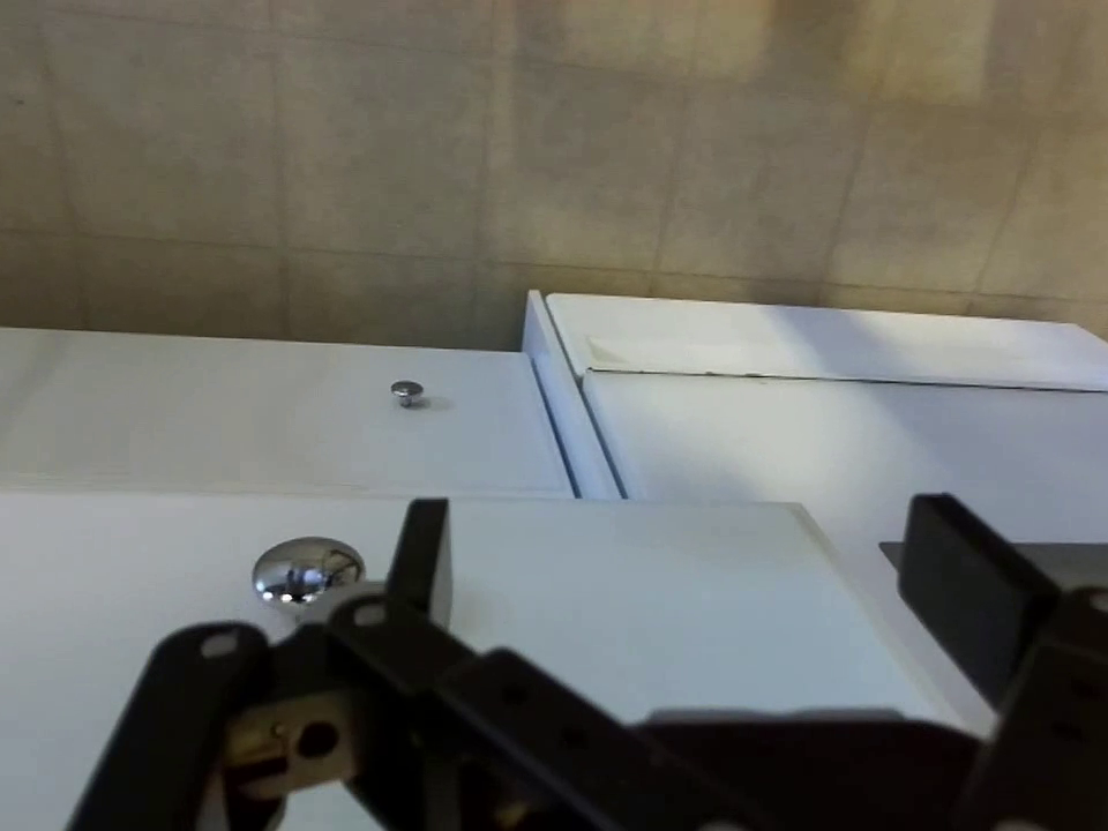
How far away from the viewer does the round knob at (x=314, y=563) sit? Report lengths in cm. The depth is 23.7cm.
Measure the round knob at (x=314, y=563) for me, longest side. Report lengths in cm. Best guess, 2.9cm.
